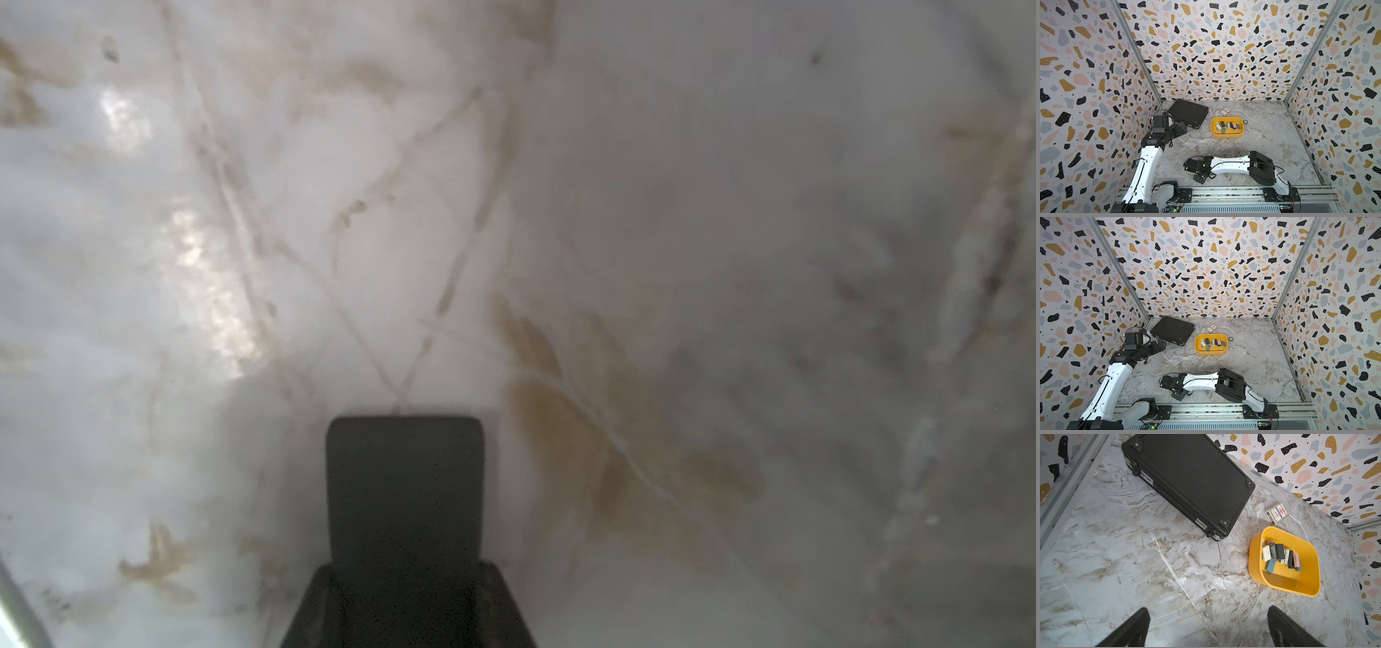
> The spot at (560, 499) farther than the spot at (83, 357) by, in mm?
26 millimeters.
> Work out how far the dark rectangular eraser near (403, 490) is from the camera's viewpoint. Use mm.
84 millimeters.
> How far off is the spot at (18, 136) from whoever took this picture, in mm?
67 millimeters.
> Say how far the dark rectangular eraser near (403, 490) is from the spot at (23, 473). Use mm.
65 millimeters.
> how far is it the spot at (83, 357) to the spot at (896, 412)
Use mm.
140 millimeters.
> Looking at this photo, what's the depth of the spot at (896, 412), in mm?
114 millimeters.
> Out of the spot at (863, 371) and the spot at (23, 473), which one is the farther away?
The spot at (863, 371).
> How far is the spot at (344, 380) from where the picture was taken, in mm?
88 millimeters.
